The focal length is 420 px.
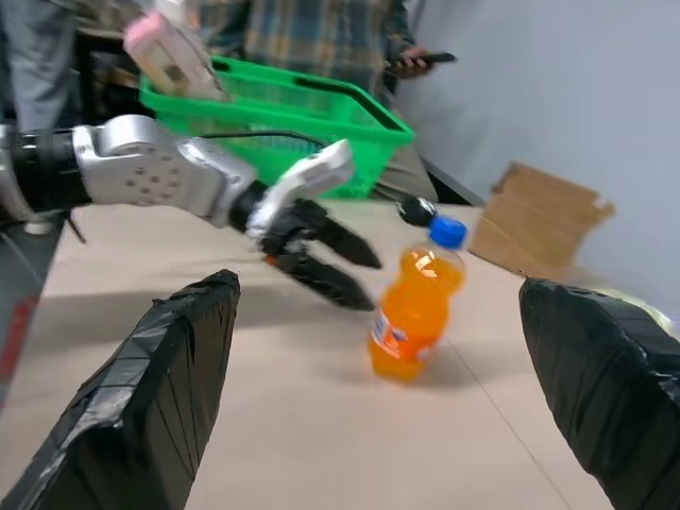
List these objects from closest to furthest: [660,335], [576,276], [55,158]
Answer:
1. [660,335]
2. [55,158]
3. [576,276]

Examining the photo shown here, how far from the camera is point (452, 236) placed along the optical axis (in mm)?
325

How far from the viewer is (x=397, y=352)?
0.355 m

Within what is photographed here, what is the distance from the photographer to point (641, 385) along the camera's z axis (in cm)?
6.2

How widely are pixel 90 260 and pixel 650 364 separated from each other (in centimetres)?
45.3

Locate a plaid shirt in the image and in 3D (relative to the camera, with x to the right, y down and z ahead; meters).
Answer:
(319, 32), at (-0.040, -0.492, 0.917)

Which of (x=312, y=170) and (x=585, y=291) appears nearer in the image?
(x=585, y=291)

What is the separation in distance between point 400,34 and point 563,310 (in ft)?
3.563

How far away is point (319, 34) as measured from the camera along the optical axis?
3.013 feet

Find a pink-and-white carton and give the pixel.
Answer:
(168, 48)

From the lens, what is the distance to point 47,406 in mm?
286

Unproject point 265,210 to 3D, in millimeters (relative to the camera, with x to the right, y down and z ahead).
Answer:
(-57, -36, 335)

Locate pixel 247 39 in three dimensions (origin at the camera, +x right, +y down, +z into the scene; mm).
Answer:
(-200, -480, 925)

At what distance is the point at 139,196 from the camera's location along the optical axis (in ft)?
1.071

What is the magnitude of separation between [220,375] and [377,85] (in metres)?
0.977

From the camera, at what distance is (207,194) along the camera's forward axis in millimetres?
349

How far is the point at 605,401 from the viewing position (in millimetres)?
70

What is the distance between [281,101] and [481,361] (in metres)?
0.625

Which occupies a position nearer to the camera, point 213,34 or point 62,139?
point 62,139
